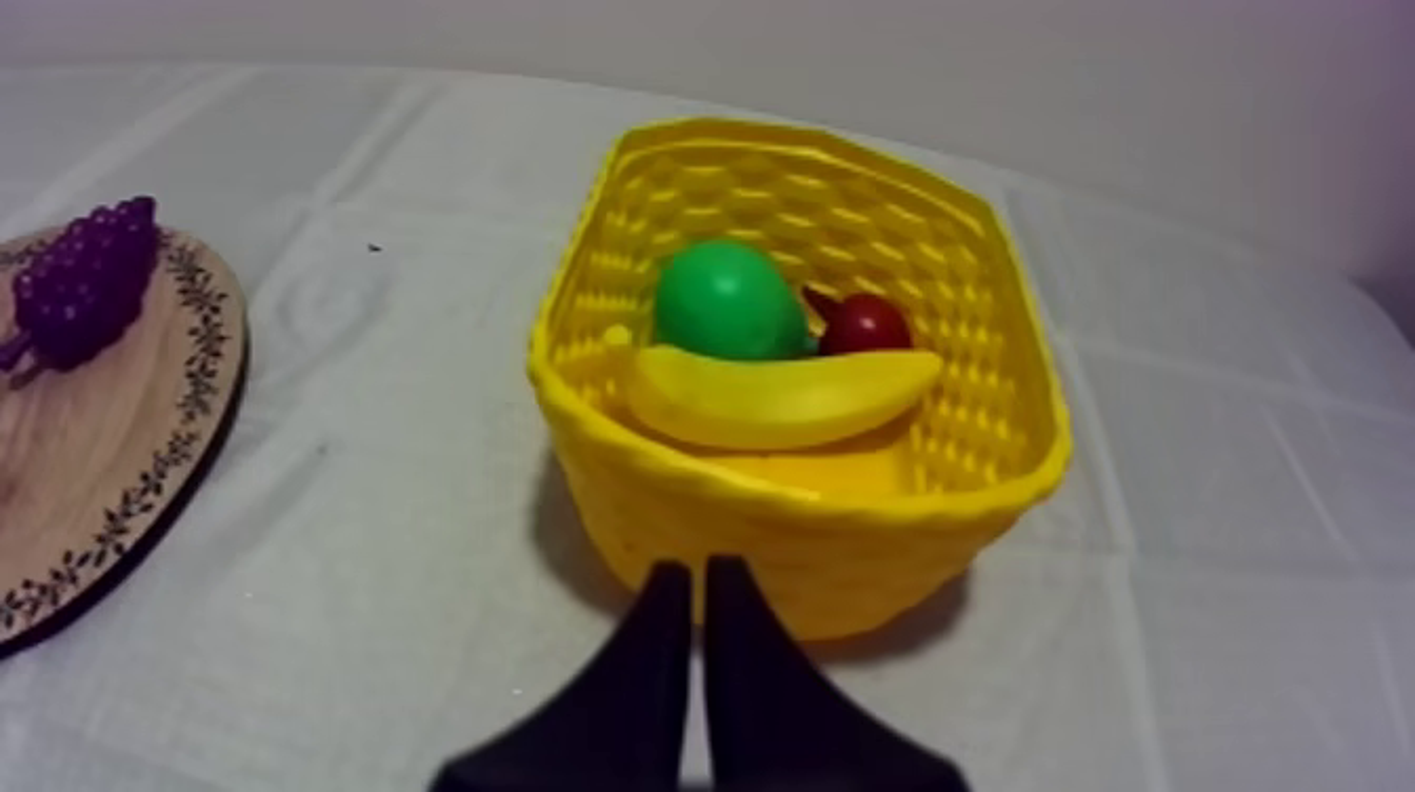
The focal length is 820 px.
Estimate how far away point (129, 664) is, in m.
0.235
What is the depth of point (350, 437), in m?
0.333
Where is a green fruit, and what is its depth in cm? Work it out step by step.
Position in the image: (729, 314)
Opposite edges: (655, 300), (796, 300)
Size in the image = 796 - 655 = 141 px
Physical size ≈ 6.5 cm
Distance from the camera = focal length · physical size / size in the image = 820 · 6.5 / 141 = 37.8 cm
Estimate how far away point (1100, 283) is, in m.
0.539
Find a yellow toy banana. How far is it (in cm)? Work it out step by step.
Position in the image: (778, 405)
Opposite edges: (782, 448), (783, 364)
Size in the image = √((783 - 782)² + (448 - 364)²) = 84 px
Physical size ≈ 3.7 cm
Distance from the camera = focal length · physical size / size in the image = 820 · 3.7 / 84 = 36.1 cm
